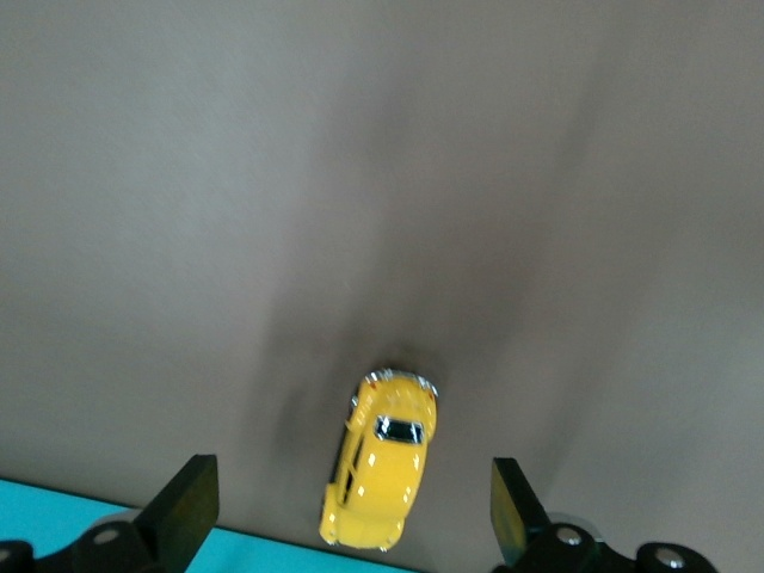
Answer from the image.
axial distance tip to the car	62 millimeters.
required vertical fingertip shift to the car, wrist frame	Down: 45 millimeters.
